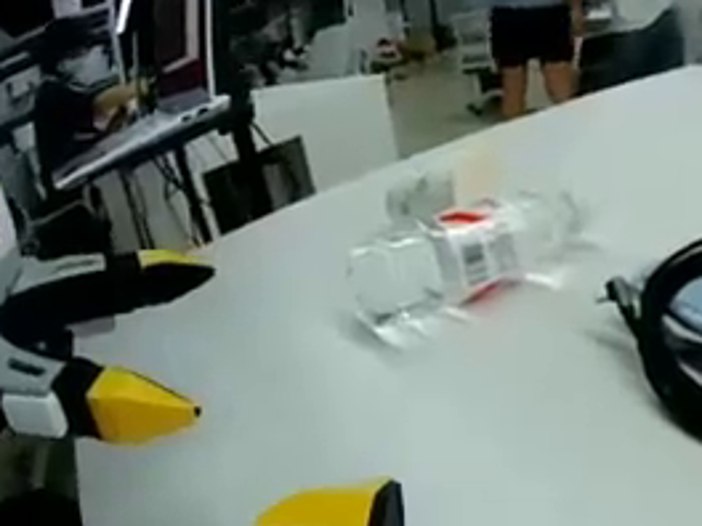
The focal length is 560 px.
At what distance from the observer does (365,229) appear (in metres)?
0.552

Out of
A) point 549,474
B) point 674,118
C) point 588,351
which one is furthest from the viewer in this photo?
point 674,118

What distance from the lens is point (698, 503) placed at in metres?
0.169

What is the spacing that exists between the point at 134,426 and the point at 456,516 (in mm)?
139

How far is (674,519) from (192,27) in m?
0.785

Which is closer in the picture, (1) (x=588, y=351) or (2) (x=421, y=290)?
(1) (x=588, y=351)

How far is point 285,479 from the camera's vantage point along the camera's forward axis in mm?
269

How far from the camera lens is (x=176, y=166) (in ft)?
5.462

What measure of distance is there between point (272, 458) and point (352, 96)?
204.1 centimetres

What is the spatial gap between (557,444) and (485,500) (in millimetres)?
43

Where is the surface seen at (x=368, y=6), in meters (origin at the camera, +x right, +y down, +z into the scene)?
(0.007, -2.388, 5.009)

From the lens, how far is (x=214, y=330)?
0.448 m

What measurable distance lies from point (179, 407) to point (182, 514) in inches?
3.22

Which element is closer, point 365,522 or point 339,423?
point 365,522

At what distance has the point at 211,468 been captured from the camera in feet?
0.965

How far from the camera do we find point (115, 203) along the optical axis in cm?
173.2

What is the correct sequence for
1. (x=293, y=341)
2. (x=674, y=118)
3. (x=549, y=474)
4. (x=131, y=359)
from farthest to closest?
(x=674, y=118)
(x=131, y=359)
(x=293, y=341)
(x=549, y=474)

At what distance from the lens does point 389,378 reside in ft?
1.042

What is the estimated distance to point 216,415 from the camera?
339 mm

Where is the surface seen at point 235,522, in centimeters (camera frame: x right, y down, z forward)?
(-6.7, 12.1, 25.2)

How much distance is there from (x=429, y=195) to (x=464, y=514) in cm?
27.6

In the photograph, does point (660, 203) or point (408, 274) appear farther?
point (660, 203)

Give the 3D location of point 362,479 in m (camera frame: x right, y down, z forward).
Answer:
(-0.001, 0.100, 0.253)
